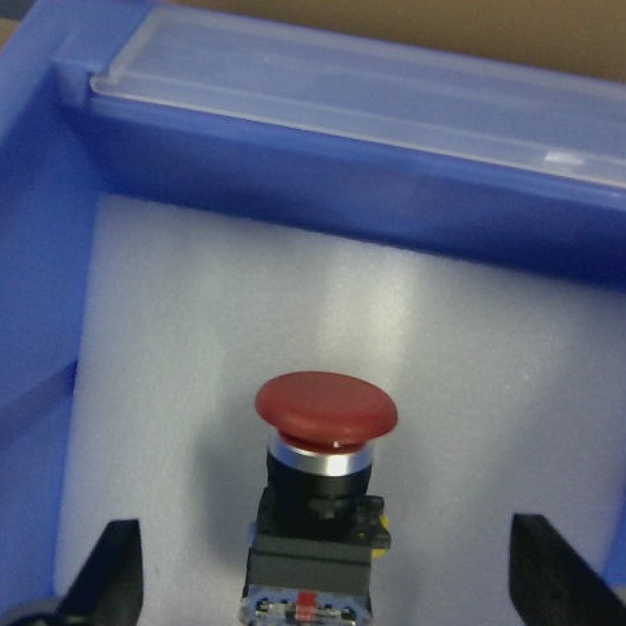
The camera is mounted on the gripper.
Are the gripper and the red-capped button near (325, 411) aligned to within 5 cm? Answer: Yep
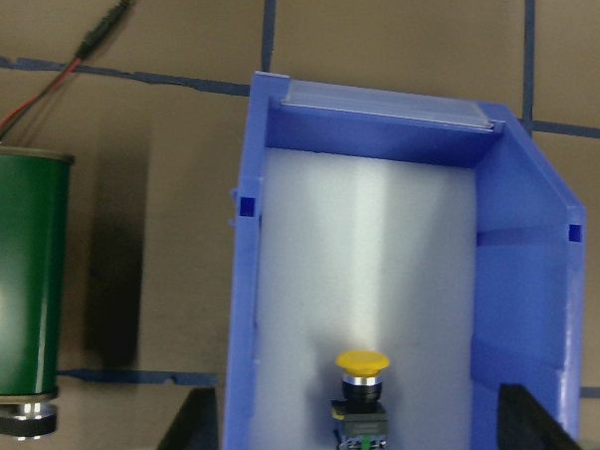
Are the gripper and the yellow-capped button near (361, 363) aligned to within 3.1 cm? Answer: Nope
